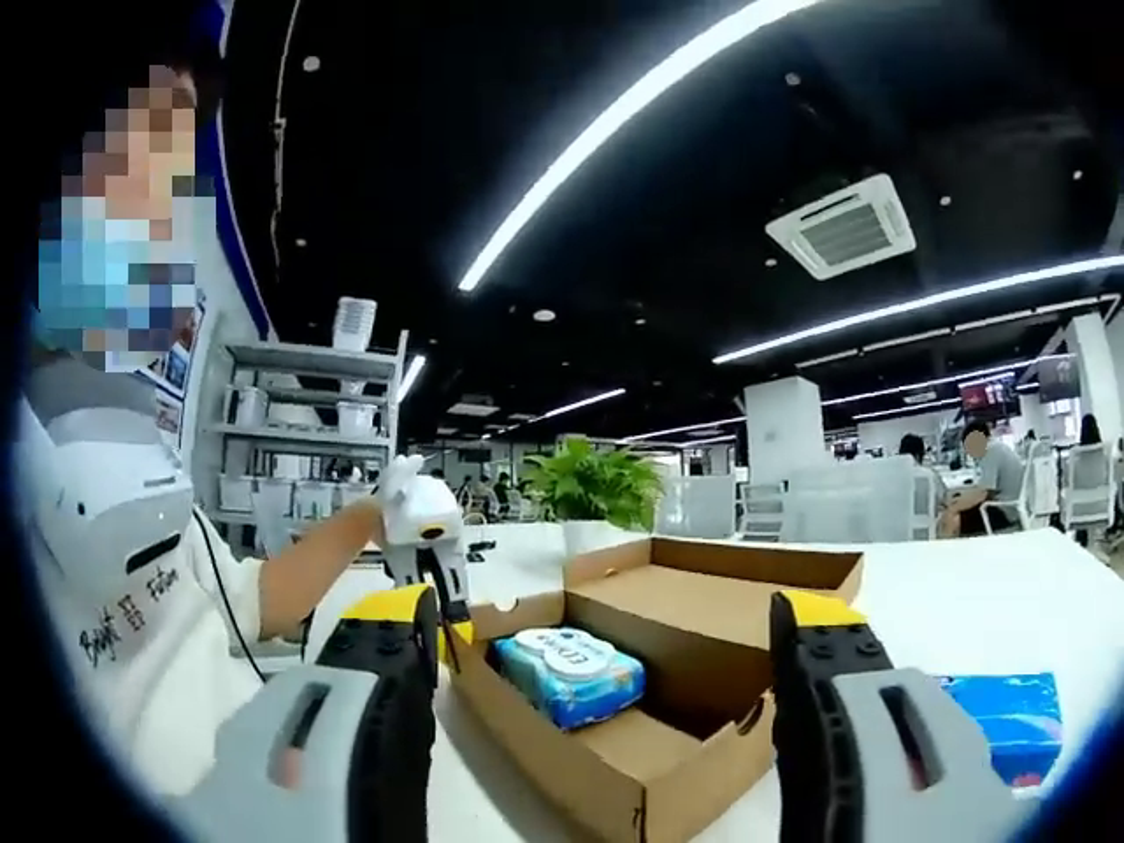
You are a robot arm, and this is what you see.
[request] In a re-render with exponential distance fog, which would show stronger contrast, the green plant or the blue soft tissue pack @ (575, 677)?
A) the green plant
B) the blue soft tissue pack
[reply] B)
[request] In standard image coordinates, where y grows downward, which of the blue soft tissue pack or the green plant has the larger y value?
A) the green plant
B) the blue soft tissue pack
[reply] B)
